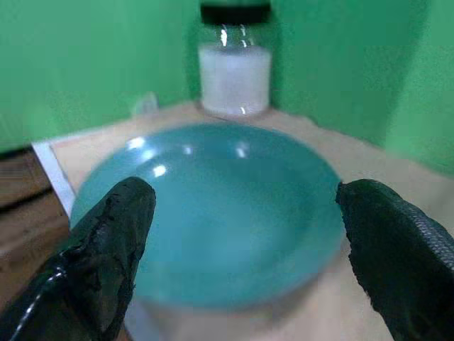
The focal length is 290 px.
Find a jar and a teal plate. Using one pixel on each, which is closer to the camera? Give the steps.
Jar: pixel (235, 50), depth ≈ 37.0 cm
Teal plate: pixel (246, 225), depth ≈ 23.7 cm
Compare the depths: 23.7 < 37.0
Closer: teal plate
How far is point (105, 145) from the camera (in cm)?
36.9
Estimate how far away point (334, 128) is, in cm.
37.4
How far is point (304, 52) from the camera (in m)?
0.372
